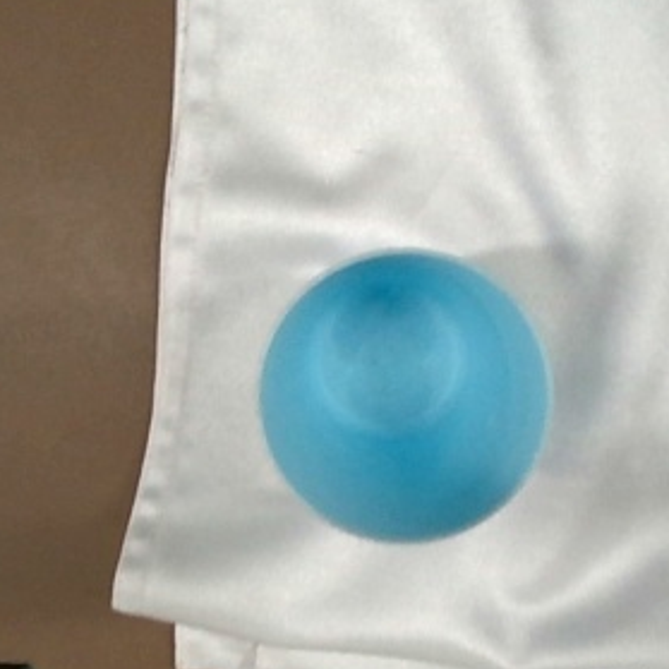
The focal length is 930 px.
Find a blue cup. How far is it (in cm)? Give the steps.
Location: (406, 375)
Opposite edges: (303, 295), (507, 498)
Size in the image = sqrt((507 - 303)^2 + (498 - 295)^2) = 288 px
Actual size: about 7.7 cm
Depth = focal length * actual size / size in the image = 930 * 7.7 / 288 = 24.9 cm
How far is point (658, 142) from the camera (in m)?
0.306
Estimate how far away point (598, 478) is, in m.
0.317
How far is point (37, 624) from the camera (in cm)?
34.0
